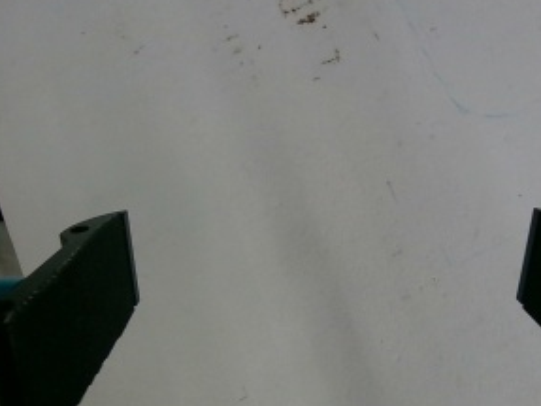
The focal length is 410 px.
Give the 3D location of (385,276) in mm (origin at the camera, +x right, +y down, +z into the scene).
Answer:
(72, 46, 256)

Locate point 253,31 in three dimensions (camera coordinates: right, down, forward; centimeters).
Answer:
(-1.1, -11.8, 28.0)

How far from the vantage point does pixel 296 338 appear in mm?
252

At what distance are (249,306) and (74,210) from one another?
12.9cm

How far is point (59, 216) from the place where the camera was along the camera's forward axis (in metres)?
0.268

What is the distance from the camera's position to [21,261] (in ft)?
0.870

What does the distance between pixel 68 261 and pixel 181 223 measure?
0.194 meters

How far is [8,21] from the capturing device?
0.289 m

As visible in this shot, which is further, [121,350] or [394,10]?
[394,10]

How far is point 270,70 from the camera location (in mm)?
276

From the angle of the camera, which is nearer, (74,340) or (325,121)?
(74,340)

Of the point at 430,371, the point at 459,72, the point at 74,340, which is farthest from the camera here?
the point at 459,72

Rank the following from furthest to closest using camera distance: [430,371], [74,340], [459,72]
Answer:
1. [459,72]
2. [430,371]
3. [74,340]

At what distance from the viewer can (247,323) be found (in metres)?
0.255

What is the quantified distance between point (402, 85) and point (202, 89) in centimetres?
13.4

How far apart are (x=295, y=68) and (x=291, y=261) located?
0.421 ft

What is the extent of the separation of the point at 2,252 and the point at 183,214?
24.1cm

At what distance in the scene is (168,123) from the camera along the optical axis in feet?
0.898

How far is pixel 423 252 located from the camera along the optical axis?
10.11 inches

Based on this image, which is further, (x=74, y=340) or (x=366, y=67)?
(x=366, y=67)

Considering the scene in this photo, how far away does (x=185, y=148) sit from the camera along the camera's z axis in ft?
0.889

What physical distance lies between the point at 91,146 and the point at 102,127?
0.048 ft

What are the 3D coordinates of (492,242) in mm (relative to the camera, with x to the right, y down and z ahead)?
(142, 25, 256)
